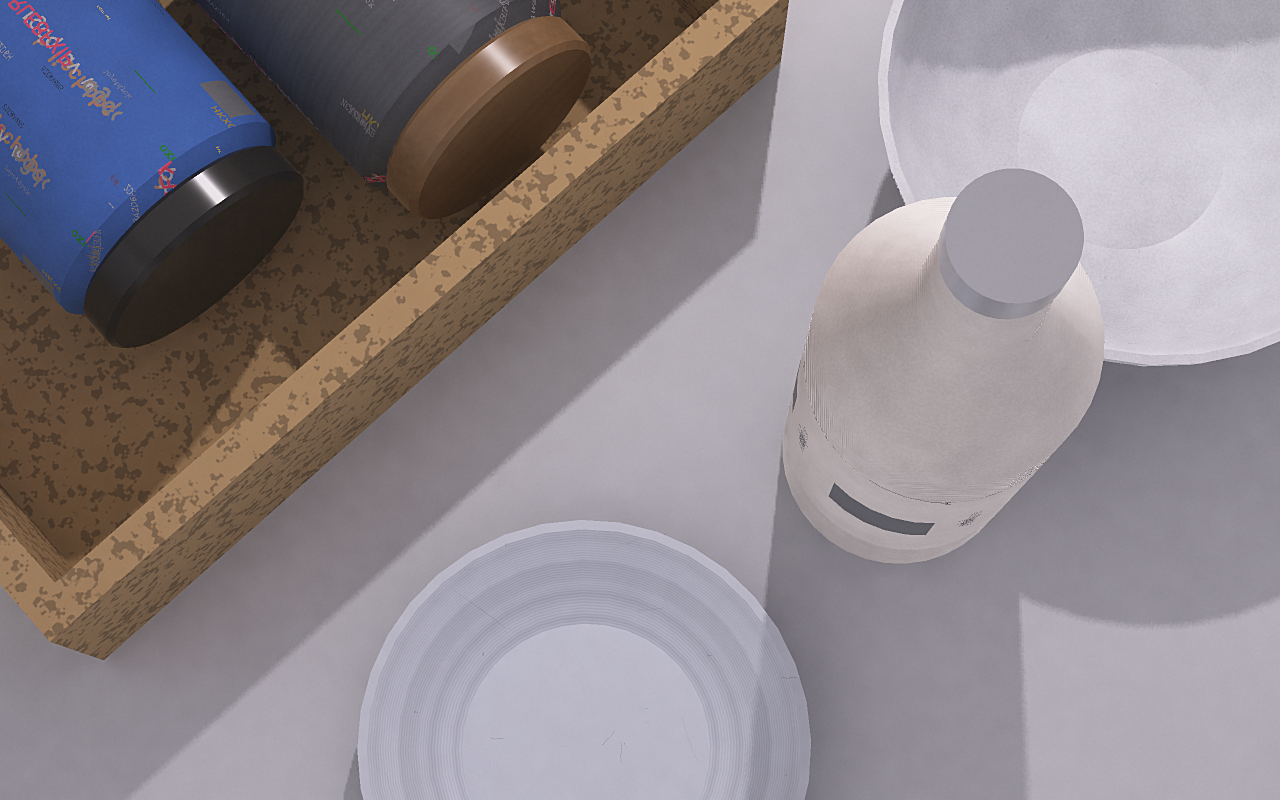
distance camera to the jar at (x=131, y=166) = 790 millimetres
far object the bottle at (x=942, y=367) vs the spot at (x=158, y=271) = the spot at (x=158, y=271)
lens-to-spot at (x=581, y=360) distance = 870 millimetres
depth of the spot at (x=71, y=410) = 867 millimetres
